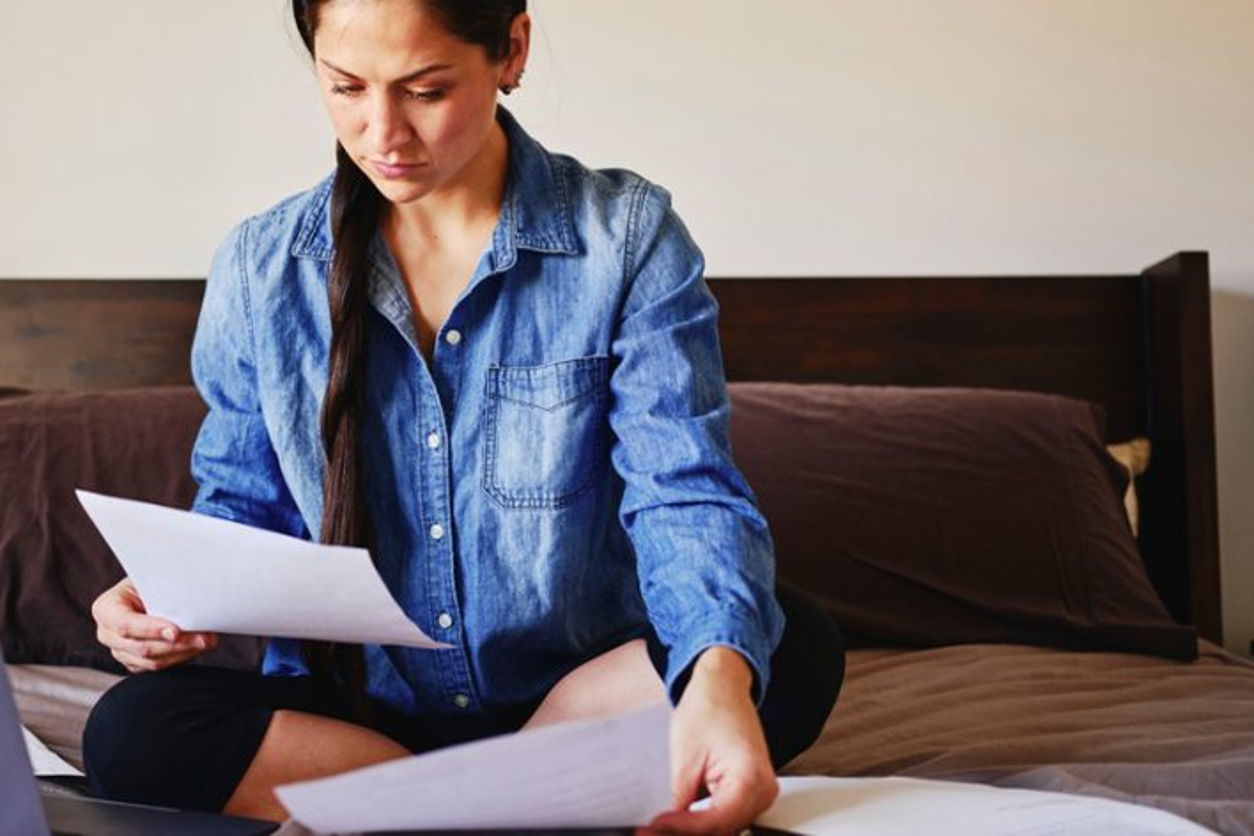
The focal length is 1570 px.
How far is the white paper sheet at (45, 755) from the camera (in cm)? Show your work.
Endpoints: (21, 727), (82, 777)
Real size ~ 6.8 cm
Size in pixels = sqrt((82 - 21)**2 + (777 - 727)**2) = 79 px
Depth = focal length * real size / size in pixels = 1570 * 6.8 / 79 = 135.1 cm
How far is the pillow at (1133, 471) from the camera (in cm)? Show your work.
Endpoints: (1111, 444), (1138, 536)
Real size ~ 14.3 cm
Size in pixels = sqrt((1138 - 1111)**2 + (536 - 444)**2) = 96 px
Depth = focal length * real size / size in pixels = 1570 * 14.3 / 96 = 233.9 cm
